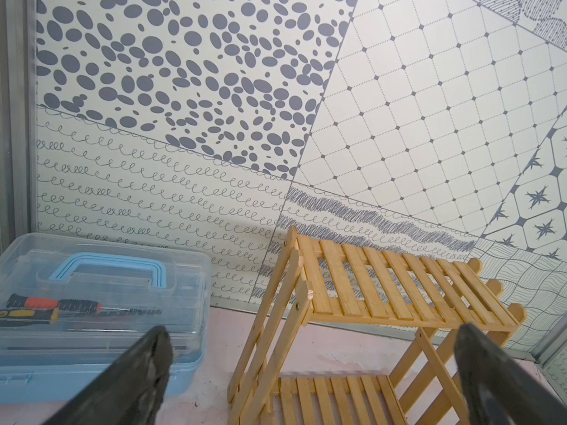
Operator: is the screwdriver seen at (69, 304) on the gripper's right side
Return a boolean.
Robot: false
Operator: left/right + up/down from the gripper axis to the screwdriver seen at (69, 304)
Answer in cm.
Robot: The gripper should go 30.8 centimetres to the left and 21.7 centimetres down.
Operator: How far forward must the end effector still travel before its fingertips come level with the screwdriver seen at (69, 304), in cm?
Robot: That'd be 20.0 centimetres.
